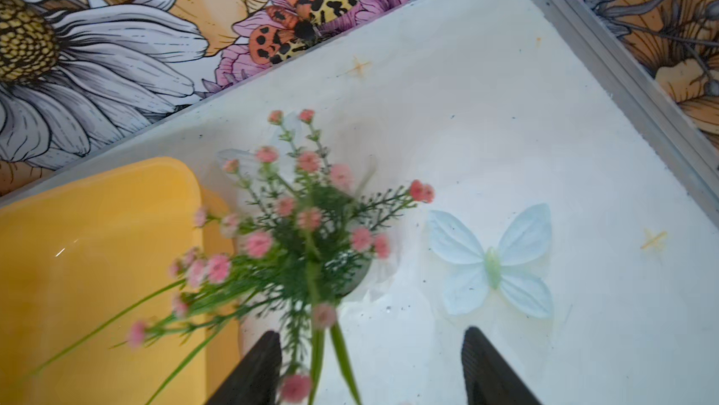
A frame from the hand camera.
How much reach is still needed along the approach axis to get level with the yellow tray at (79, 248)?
Something like 187 mm.
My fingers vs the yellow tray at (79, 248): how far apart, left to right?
About 324 mm to the left.
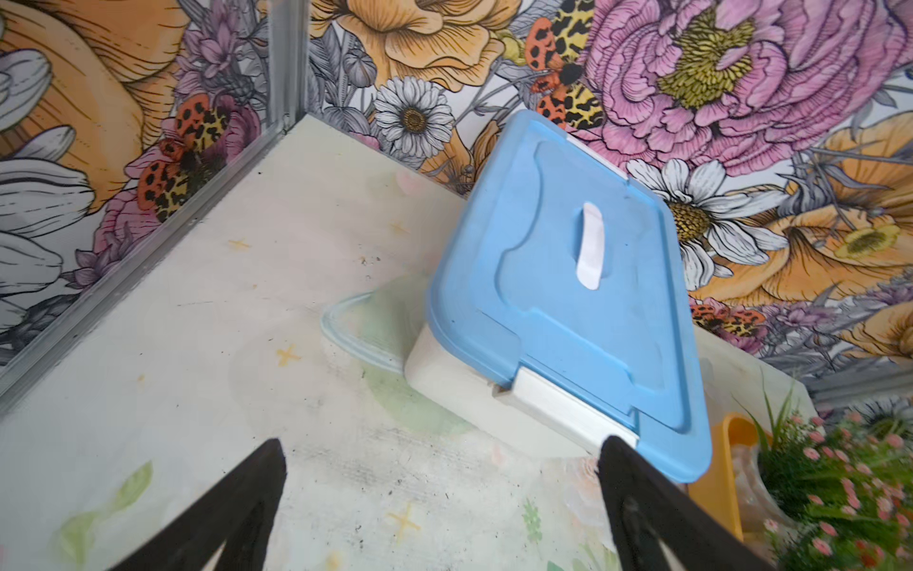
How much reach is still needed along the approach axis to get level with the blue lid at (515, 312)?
Something like 132 mm.
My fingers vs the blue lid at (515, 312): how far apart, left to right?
About 49 mm to the right.
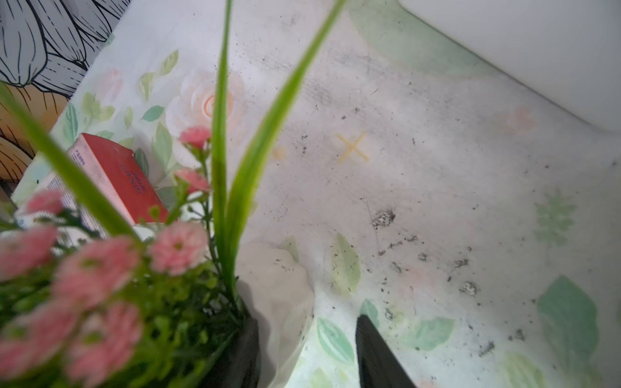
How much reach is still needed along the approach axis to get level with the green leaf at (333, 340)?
Something like 42 mm.
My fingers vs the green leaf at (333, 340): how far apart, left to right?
About 21 mm to the right.
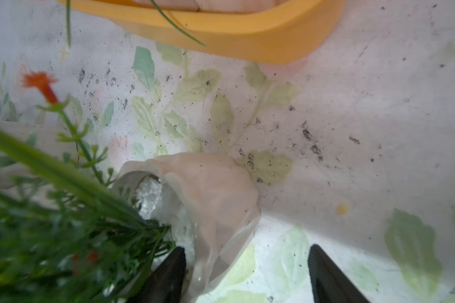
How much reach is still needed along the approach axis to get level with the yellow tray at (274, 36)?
Something like 54 mm.
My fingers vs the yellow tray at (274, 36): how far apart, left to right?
About 16 mm to the right.
